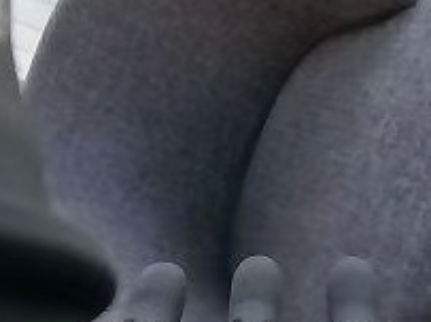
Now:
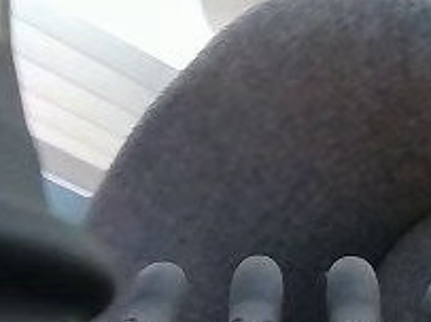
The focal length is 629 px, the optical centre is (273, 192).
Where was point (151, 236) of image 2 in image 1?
[80, 109]
